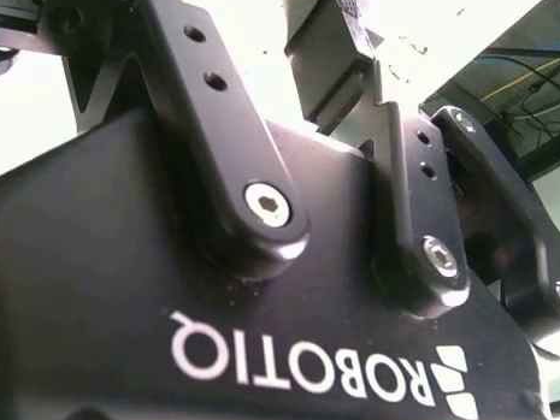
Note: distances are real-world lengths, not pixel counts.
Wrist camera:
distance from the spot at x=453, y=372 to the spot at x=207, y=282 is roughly 4.9 centimeters
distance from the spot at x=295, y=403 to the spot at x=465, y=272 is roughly 4.7 centimeters
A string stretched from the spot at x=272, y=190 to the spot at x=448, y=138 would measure 8.5 centimeters.
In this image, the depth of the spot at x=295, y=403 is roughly 6.7 centimeters.
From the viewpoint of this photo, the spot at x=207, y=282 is 7.2 centimeters away.
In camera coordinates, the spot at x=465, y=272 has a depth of 9.5 centimeters.
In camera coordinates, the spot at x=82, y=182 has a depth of 7.2 centimeters.
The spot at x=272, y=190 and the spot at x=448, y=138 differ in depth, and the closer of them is the spot at x=272, y=190.
